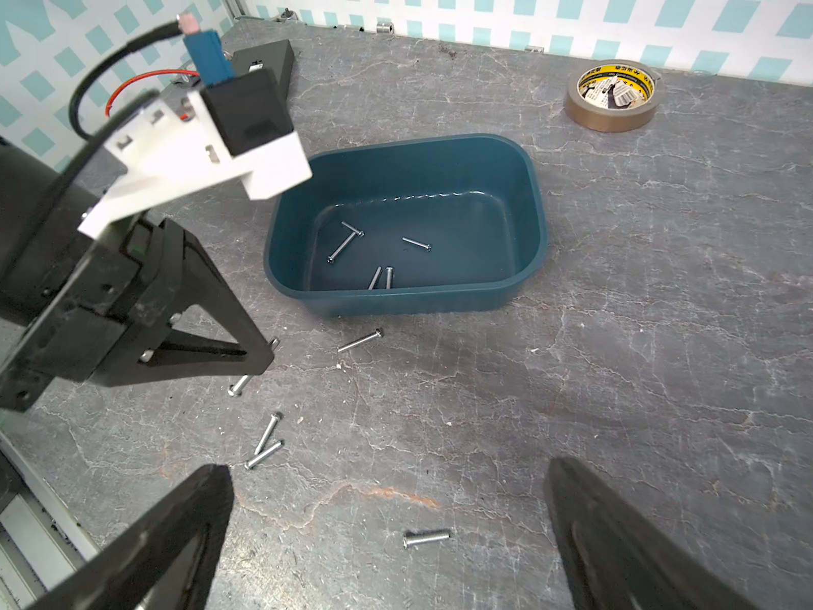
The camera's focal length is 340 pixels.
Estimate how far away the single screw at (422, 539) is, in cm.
25.1
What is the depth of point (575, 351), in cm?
29.4
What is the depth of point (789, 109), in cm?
37.4
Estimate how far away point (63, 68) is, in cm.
53.8
